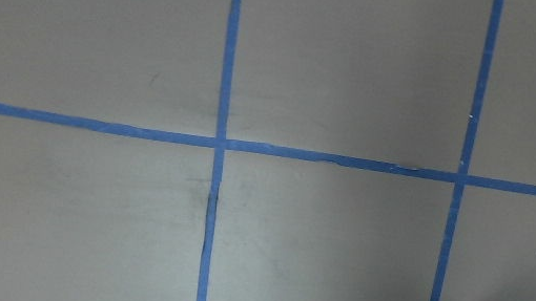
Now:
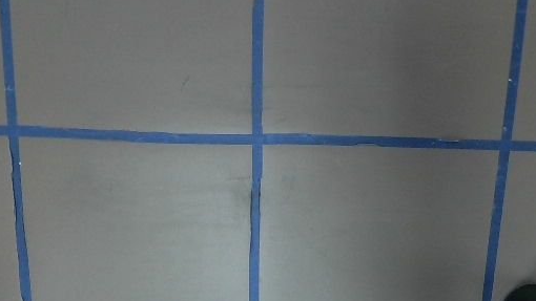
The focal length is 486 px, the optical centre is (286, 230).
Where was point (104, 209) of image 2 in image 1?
[60, 195]
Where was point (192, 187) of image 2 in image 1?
[151, 183]
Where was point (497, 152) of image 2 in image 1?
[452, 185]
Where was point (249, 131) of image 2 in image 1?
[213, 135]
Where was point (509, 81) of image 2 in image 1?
[470, 117]
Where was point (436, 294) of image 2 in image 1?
out of view
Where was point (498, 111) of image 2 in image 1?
[457, 145]
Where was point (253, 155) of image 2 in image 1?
[215, 159]
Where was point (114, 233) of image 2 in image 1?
[67, 220]
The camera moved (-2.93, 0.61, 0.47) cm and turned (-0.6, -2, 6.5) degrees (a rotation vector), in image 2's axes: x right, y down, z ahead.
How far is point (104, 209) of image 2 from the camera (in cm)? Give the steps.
In image 1: (60, 195)
Lens distortion: small
Corrected for the turn = (60, 195) rotated by (0.6, 2, -6.5) degrees = (77, 215)
Parallax in x = 77 - 104 = -27 px
Pixels from centre = 77 - 286 = -209 px
Depth = (focal length * move right - pixels from centre * move ahead) / parallax = (486 * (-2.93) - (-209) * 0.47) / (-27) = (-1423.98 - (-98.23)) / (-27) = -1325.75 / (-27) = 49.1 cm
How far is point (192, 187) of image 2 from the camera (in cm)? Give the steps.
In image 1: (151, 183)
Lens distortion: small
Corrected for the turn = (151, 183) rotated by (0.6, 2, -6.5) degrees = (164, 193)
Parallax in x = 164 - 192 = -28 px
Pixels from centre = 164 - 286 = -122 px
Depth = (focal length * move right - pixels from centre * move ahead) / parallax = (486 * (-2.93) - (-122) * 0.47) / (-28) = (-1423.98 - (-57.34)) / (-28) = -1366.64 / (-28) = 48.8 cm
